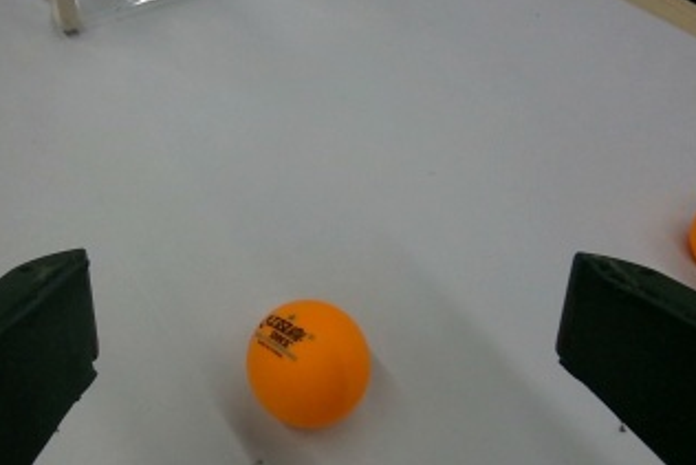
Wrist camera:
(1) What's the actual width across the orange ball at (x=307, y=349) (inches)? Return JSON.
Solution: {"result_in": 1.4}
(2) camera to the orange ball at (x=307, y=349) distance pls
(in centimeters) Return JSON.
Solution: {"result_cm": 13.7}
